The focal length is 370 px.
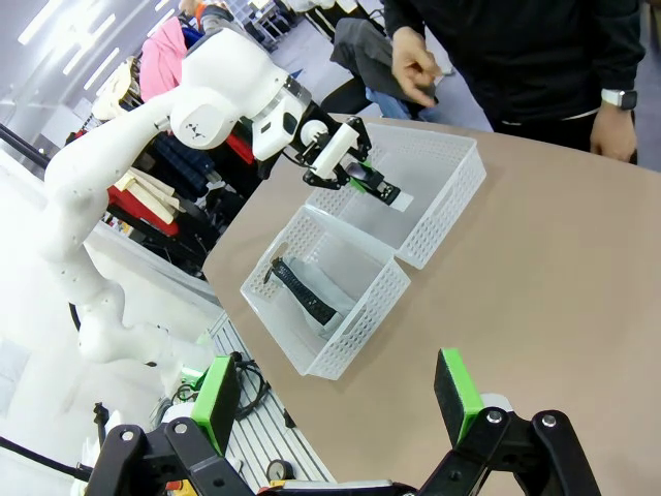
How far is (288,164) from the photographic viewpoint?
3.448 feet

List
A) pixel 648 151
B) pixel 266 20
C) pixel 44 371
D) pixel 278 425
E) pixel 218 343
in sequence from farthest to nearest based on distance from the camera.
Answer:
pixel 266 20 > pixel 44 371 > pixel 648 151 > pixel 218 343 > pixel 278 425

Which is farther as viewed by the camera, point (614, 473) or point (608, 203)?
point (608, 203)

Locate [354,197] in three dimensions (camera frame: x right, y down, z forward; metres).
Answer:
(0.048, -0.117, 0.759)

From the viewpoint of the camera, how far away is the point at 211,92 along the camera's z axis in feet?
1.486

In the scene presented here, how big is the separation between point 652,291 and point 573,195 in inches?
7.10

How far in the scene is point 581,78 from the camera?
18.67 inches

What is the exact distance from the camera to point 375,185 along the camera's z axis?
58.2 centimetres

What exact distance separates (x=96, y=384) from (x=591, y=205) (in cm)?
221.4

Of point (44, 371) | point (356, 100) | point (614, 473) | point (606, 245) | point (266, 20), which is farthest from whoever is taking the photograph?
point (266, 20)

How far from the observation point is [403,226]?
0.630 metres

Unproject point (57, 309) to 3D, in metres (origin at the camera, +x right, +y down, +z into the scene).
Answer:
(-1.349, 0.268, 1.490)

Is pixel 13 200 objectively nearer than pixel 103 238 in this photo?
Yes

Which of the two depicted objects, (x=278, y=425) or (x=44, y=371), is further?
(x=44, y=371)

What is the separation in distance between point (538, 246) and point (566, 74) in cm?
31.2

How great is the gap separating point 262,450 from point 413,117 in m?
2.012

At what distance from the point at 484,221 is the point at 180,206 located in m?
1.847

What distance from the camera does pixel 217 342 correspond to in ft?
3.577

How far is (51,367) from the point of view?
1.499 m

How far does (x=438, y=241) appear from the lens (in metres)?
0.554

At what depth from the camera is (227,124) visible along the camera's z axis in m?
0.488

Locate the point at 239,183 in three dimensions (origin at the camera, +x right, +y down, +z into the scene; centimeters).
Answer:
(-55.6, -43.3, 219.6)

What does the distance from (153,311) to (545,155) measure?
207.3 cm
